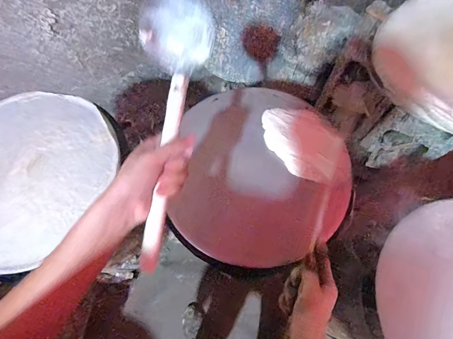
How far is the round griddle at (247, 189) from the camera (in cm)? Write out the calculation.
Edges: (170, 200), (350, 200)
Physical span ≈ 35.3 cm
Apparent span = 350 − 170 = 180 px
Focal length ≈ 300 px
Depth = focal length × physical span ÷ apparent span = 300 × 35.3 ÷ 180 = 58.8 cm
